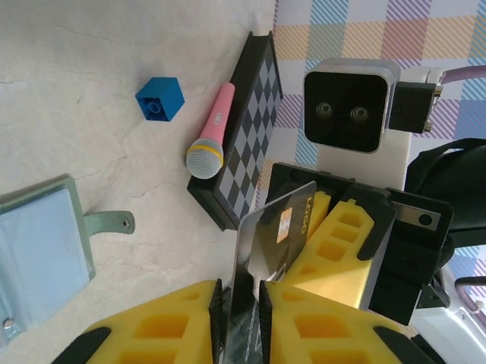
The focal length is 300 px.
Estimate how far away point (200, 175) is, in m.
0.41
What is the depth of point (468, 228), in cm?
21.4
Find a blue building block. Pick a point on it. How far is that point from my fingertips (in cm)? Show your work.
Where the fingertips would meet: pixel (241, 295), depth ≈ 9.3 cm
Blue building block: pixel (160, 98), depth ≈ 30.2 cm
Forward = object depth − fingertip depth = 30.2 − 9.3 = 20.9 cm
Right of the fingertips ≈ -8.0 cm
Down from the fingertips ≈ -12.0 cm
Distance = √(forward² + right² + down²) = √(20.9² + (-8.0)² + (-12.0)²) = 25.4 cm
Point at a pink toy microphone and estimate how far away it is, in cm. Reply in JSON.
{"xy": [211, 135], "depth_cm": 42.4}
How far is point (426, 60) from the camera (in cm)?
67.0
